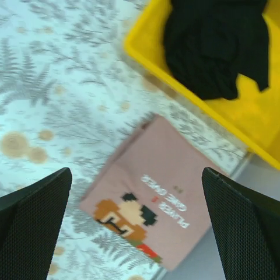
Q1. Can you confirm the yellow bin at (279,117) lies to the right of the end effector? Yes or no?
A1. Yes.

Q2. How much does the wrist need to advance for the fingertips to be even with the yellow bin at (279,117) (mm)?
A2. About 264 mm.

